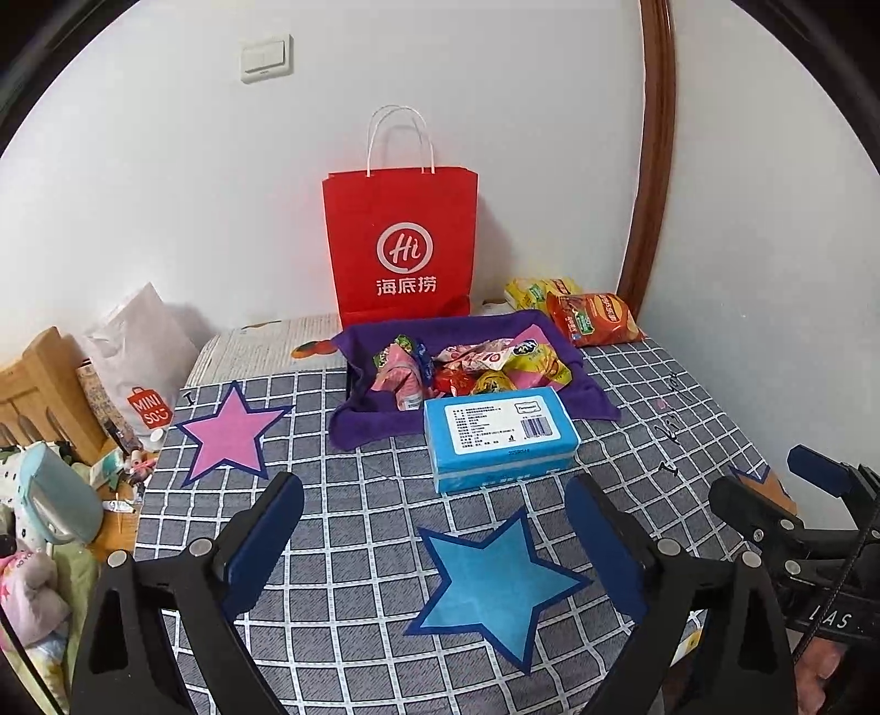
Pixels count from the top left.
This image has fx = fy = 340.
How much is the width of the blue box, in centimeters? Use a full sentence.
The blue box measures 9.8 cm across.
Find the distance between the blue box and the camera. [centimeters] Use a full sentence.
The blue box appears at a camera distance of 33.3 cm.
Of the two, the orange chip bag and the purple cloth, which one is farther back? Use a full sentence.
Of the orange chip bag and the purple cloth, the more distant from the viewpoint is the orange chip bag.
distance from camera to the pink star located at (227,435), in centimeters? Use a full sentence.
The distance from the camera to the pink star located at (227,435) is 39.1 cm.
